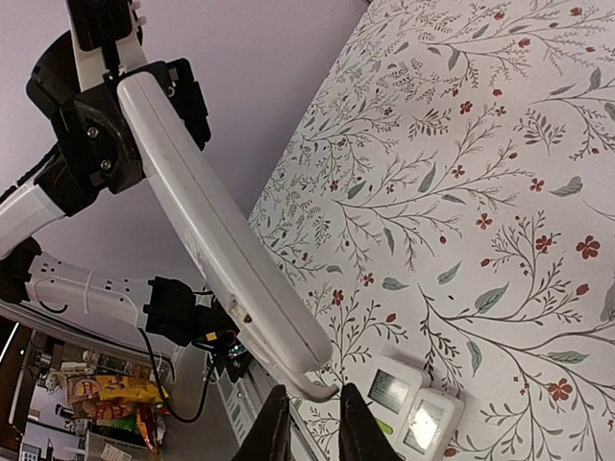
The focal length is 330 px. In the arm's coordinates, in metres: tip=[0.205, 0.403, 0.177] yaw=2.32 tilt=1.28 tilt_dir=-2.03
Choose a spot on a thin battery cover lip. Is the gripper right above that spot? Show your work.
Thin battery cover lip: pixel (321, 391)
Going straight down, the gripper lands at: (502, 398)
Error right in the picture ≈ 0.008 m, after correcting for the viewing angle (in raw pixels, the point is left of the landing spot)
Error up in the picture ≈ 0.001 m
Picture right, in the arm's axes = (cos(yaw), sin(yaw)) = (cos(2.32), sin(2.32)) = (-0.681, 0.732)
Picture up, in the arm's axes = (-sin(yaw), cos(yaw)) = (-0.732, -0.681)
Move = error right · picture right + error up · picture up = 0.008 · (-0.681, 0.732) + 0.001 · (-0.732, -0.681) = (-0.006, 0.005) m
Target = tip + move = (0.205, 0.403) + (-0.006, 0.005) = (0.199, 0.408) m
Length of the move = √((-0.006)² + 0.005²) = 0.008 m
Lined up (within 0.02 m)? 0.008 < 0.02, so yes
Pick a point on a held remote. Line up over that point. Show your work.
Held remote: pixel (390, 394)
Going straight down, the gripper lands at: (502, 398)
Error right in the picture ≈ -0.086 m
Error up in the picture ≈ 0.025 m
Picture right, in the arm's axes = (cos(yaw), sin(yaw)) = (cos(2.32), sin(2.32)) = (-0.681, 0.732)
Picture up, in the arm's axes = (-sin(yaw), cos(yaw)) = (-0.732, -0.681)
Move = error right · picture right + error up · picture up = -0.086 · (-0.681, 0.732) + 0.025 · (-0.732, -0.681) = (0.040, -0.080) m
Target = tip + move = (0.205, 0.403) + (0.040, -0.080) = (0.245, 0.323) m
Length of the move = √(0.040² + (-0.080)²) = 0.089 m
Lined up before moving (within 0.02 m)? 0.089 ≥ 0.02, so no
